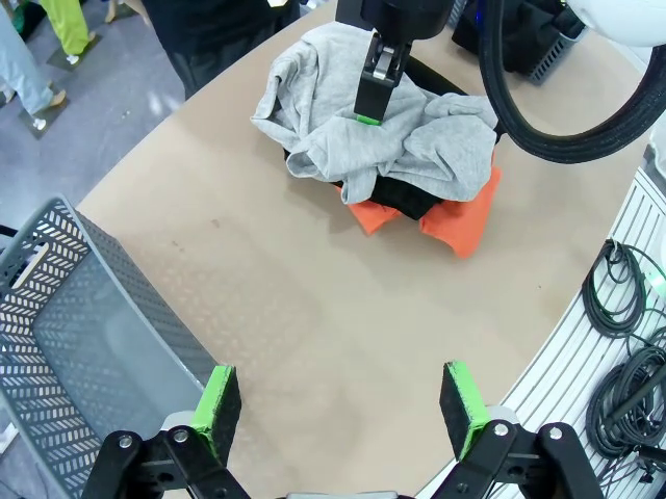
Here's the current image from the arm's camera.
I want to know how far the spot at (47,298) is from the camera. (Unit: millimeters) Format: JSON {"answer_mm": 423}
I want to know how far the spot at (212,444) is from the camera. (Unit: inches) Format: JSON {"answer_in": 4}
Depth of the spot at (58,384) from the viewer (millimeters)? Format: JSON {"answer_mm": 393}
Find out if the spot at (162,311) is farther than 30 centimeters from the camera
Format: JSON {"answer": true}
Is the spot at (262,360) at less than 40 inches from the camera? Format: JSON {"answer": true}
